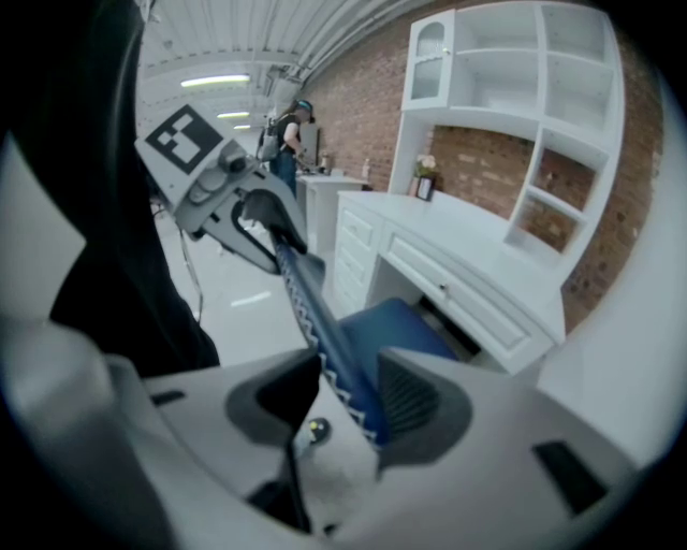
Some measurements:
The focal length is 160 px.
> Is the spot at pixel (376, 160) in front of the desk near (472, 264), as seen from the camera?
no
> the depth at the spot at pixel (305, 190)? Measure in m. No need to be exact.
1.9 meters
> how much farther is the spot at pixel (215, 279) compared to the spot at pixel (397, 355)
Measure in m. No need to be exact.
1.1 meters
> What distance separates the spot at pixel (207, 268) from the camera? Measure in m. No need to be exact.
1.3 meters
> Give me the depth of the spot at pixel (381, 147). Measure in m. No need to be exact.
1.3 meters
